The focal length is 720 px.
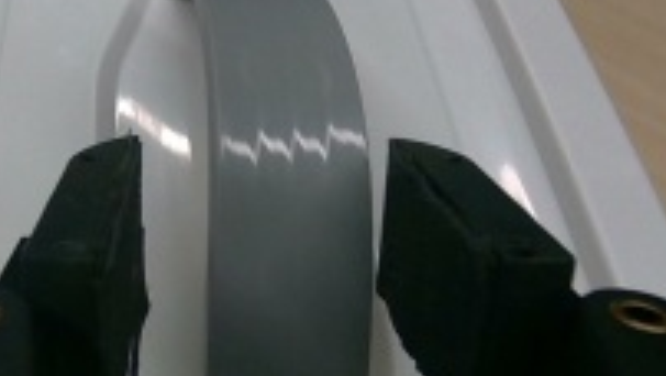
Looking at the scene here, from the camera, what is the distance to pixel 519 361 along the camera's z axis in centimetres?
8.3

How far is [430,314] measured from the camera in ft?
0.305

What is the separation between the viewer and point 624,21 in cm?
37.8

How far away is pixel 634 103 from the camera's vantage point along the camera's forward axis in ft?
1.148

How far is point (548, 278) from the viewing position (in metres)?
0.080

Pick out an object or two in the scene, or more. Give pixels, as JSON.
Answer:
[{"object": "lid", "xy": [1, 1]}]

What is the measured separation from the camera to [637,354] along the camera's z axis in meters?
0.071
